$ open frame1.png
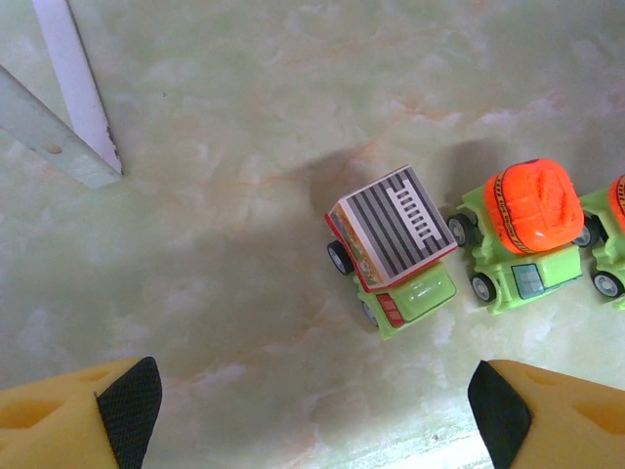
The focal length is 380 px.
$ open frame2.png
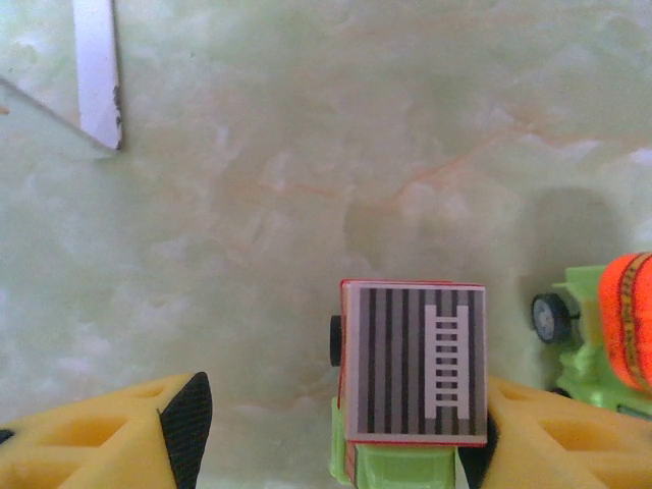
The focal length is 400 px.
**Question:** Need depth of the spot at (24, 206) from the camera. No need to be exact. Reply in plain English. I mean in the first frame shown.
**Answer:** Along the camera's viewing axis, the spot at (24, 206) is 0.14 m out.

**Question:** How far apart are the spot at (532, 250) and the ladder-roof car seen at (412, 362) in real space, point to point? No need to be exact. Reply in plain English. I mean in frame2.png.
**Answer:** A string stretched from the spot at (532, 250) to the ladder-roof car seen at (412, 362) would measure 0.06 m.

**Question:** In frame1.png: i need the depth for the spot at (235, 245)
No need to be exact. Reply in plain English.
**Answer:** The spot at (235, 245) is at a depth of 0.14 m.

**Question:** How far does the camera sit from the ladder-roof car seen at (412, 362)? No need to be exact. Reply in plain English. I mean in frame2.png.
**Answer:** The z-distance from the camera to the ladder-roof car seen at (412, 362) is 0.07 m.

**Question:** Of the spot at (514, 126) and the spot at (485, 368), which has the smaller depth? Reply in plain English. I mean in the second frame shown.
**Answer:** Weighing the spot at (514, 126) against the spot at (485, 368) for camera distance, the nearer is the spot at (485, 368).

